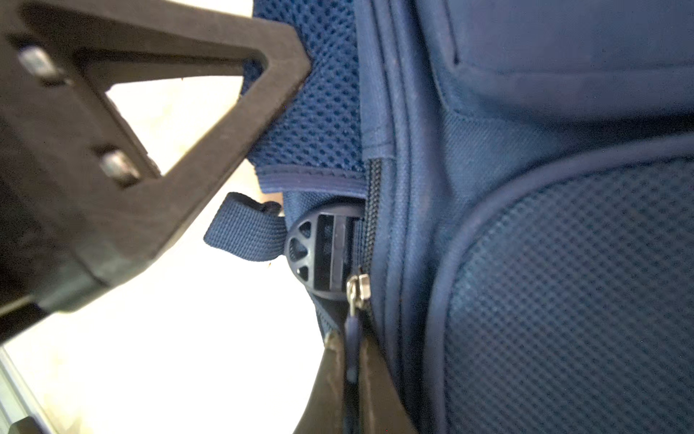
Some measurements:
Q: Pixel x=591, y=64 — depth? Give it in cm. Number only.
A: 6
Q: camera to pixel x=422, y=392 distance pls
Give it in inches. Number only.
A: 3
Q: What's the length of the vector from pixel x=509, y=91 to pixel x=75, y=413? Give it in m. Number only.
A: 0.34
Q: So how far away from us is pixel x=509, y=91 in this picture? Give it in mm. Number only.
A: 62
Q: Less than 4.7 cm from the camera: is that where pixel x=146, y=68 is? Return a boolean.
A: False
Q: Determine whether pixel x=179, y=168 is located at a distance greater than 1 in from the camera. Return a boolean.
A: True
